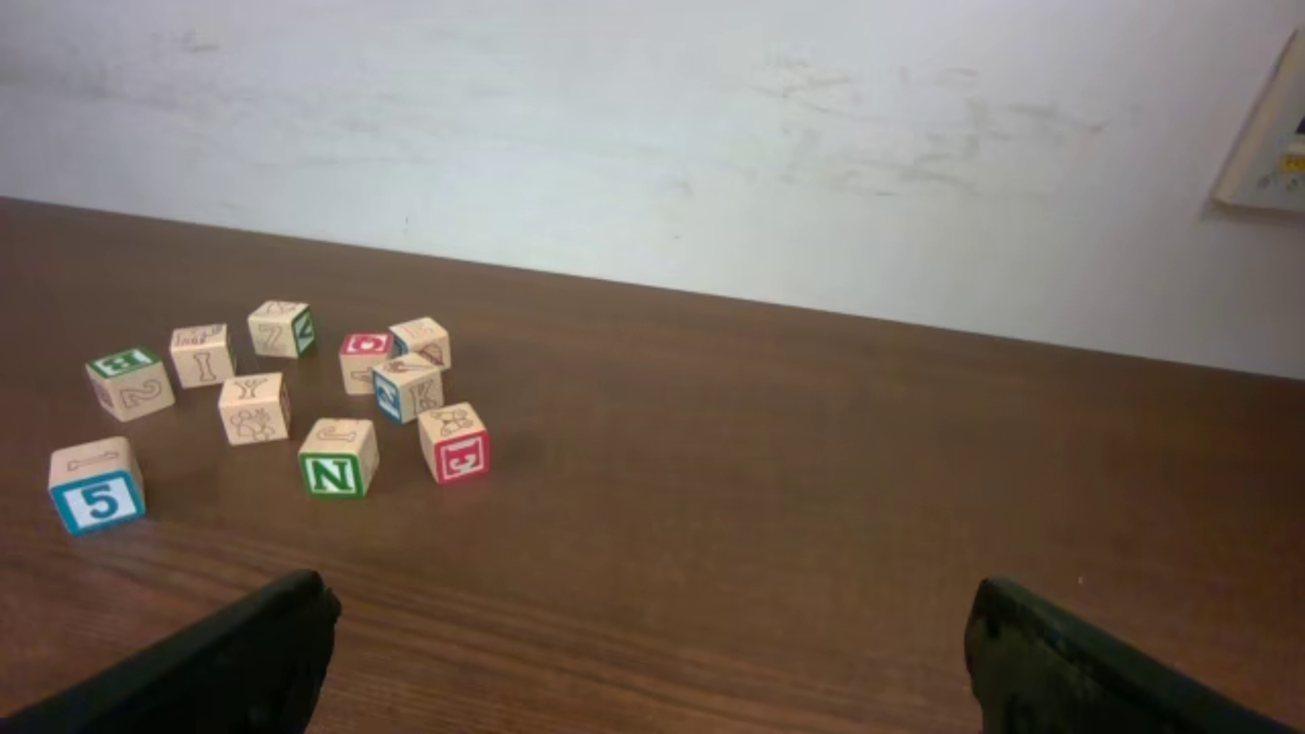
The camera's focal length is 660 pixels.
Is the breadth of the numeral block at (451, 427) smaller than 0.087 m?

yep

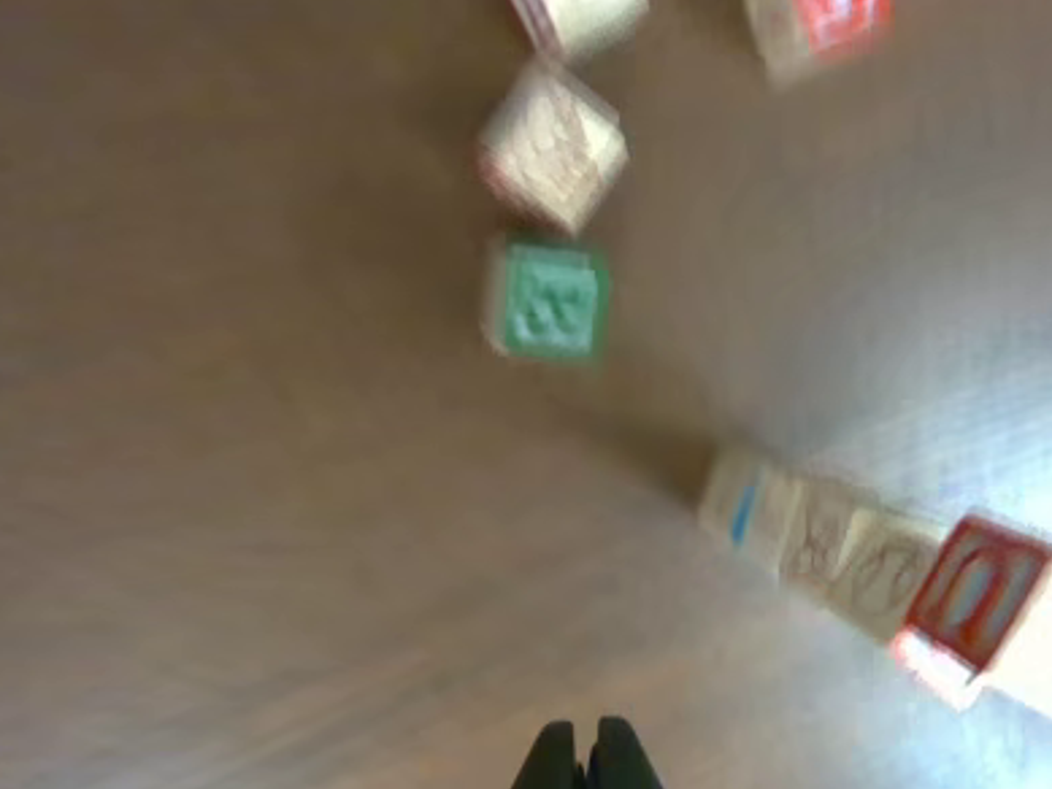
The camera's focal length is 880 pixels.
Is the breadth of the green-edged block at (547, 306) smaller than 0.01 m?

nope

